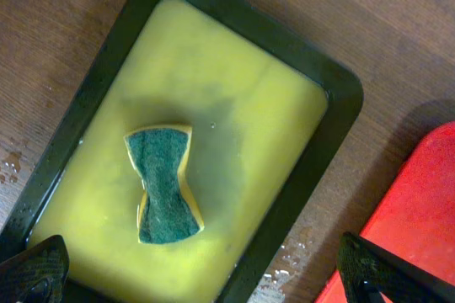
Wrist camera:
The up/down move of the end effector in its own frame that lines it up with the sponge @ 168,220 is 0.070 meters down.
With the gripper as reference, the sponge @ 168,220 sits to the left.
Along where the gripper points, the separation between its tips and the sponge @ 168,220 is 0.098 meters.
